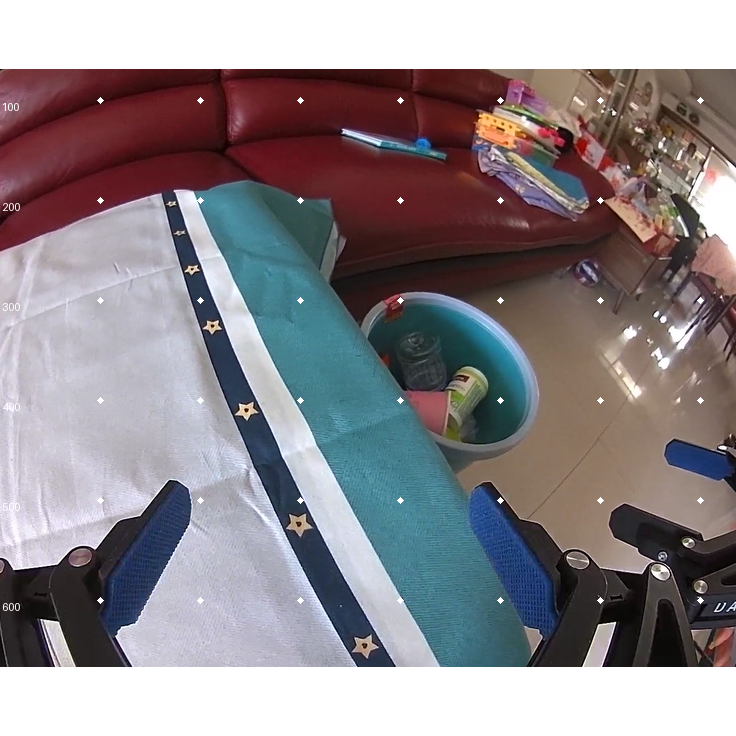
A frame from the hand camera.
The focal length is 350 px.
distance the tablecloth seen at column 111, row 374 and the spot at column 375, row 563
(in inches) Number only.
9.7
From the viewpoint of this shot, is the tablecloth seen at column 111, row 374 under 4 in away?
No
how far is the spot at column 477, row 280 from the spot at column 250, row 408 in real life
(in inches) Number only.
35.8
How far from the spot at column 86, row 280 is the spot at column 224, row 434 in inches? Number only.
10.2
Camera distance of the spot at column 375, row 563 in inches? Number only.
7.6
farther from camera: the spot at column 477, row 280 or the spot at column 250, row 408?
spot at column 477, row 280
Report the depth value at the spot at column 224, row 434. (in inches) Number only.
8.6
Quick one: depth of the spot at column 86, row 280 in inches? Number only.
10.9
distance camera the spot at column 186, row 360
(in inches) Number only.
9.8
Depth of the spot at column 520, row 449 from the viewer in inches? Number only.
34.3
